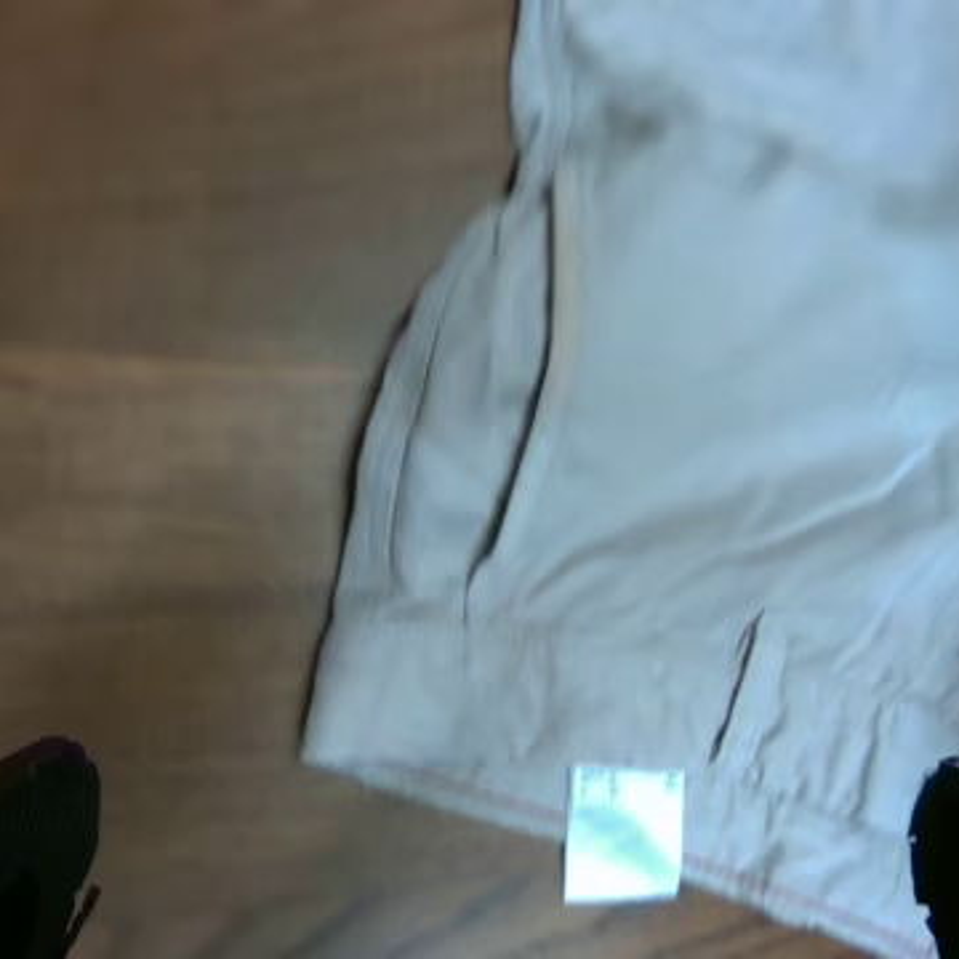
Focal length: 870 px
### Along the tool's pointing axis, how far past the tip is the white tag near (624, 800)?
It's 0.126 m.

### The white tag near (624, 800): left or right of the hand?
Right!

